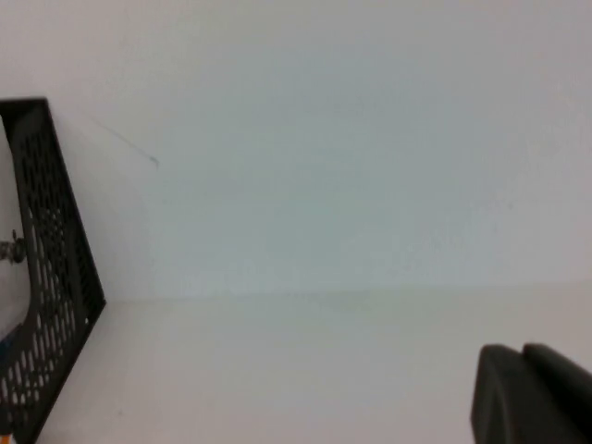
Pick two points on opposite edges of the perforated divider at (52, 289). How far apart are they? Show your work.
Actual size ≈ 30.0 cm
Edge pixels: (52, 122), (52, 406)
Apparent size = 406 − 122 = 284 px
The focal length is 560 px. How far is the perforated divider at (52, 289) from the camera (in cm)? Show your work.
Distance = focal length × actual size ÷ apparent size = 560 × 30.0 ÷ 284 = 59.2 cm
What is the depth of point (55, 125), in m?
0.609
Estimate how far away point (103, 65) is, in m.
0.575
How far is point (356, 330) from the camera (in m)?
0.657
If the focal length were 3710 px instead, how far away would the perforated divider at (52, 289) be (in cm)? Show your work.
Distance = focal length × actual size ÷ apparent size = 3710 × 30.0 ÷ 284 = 391.9 cm
